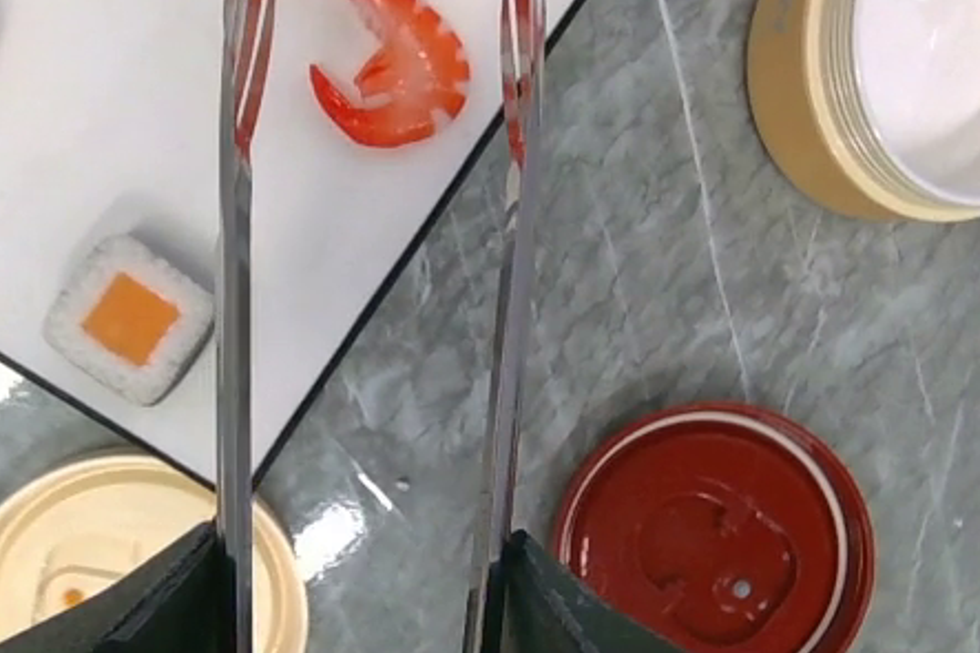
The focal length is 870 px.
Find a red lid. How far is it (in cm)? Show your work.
Location: (713, 547)
Edges: (597, 447), (864, 614)
Size in pixels = √((864 - 597)² + (614 - 447)²) = 315 px
Physical size ≈ 11.6 cm
Distance from the camera = focal length × physical size / size in pixels = 870 × 11.6 / 315 = 32.0 cm
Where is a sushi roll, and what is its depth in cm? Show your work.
Location: (131, 317)
Edges: (72, 277), (188, 362)
Size in pixels = √((188 - 72)² + (362 - 277)²) = 144 px
Physical size ≈ 4.1 cm
Distance from the camera = focal length × physical size / size in pixels = 870 × 4.1 / 144 = 24.8 cm
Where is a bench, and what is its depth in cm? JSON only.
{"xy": [848, 324], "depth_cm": 34.0}
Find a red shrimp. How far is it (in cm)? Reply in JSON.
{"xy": [386, 43], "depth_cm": 26.6}
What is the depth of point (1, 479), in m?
0.290
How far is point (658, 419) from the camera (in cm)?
31.4
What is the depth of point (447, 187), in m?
0.282
